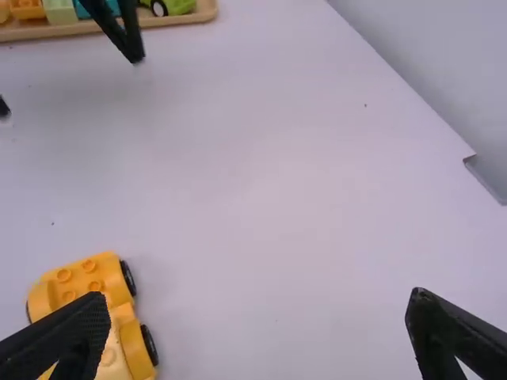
From the end effector fingertips to the block at (60, 13) it is 0.427 m.
The gripper's remaining advance to be level with the brown wooden tray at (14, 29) is 0.320 m.
Getting the TCP in line with the brown wooden tray takes 0.271 m left and 0.087 m up.
